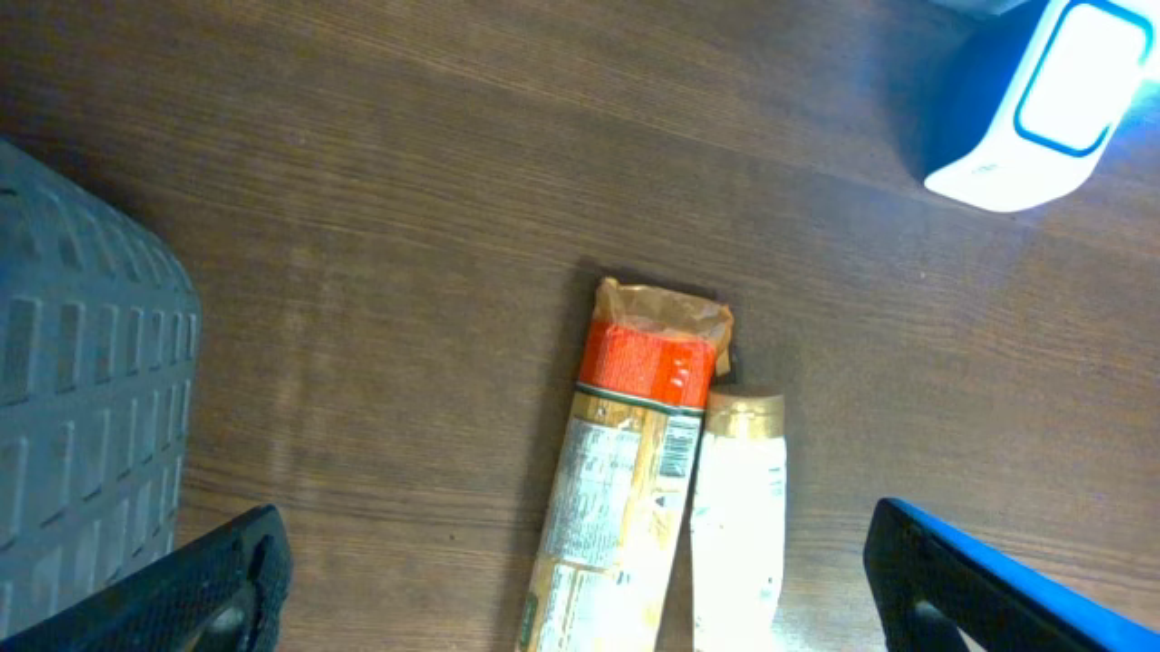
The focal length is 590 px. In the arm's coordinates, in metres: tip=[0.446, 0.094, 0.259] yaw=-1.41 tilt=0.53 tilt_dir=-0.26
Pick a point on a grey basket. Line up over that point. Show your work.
Grey basket: at (98, 297)
Going straight down, the gripper lands at: (477, 391)
Error right in the image ~ -0.130 m
Error up in the image ~ 0.044 m
Image right, in the arm's axes = (cos(yaw), sin(yaw)) = (cos(-1.41), sin(-1.41)) = (0.160, -0.987)
Image up, in the arm's axes = (-sin(yaw), cos(yaw)) = (0.987, 0.160)
Move = error right * image right + error up * image up = -0.130 * (0.160, -0.987) + 0.044 * (0.987, 0.160) = (0.023, 0.135) m
Target = tip + move = (0.446, 0.094) + (0.023, 0.135) = (0.469, 0.229) m
Length of the move = sqrt(0.023**2 + 0.135**2) = 0.137 m
Lined up before moving (within 0.02 m)? 0.137 >= 0.02, so no
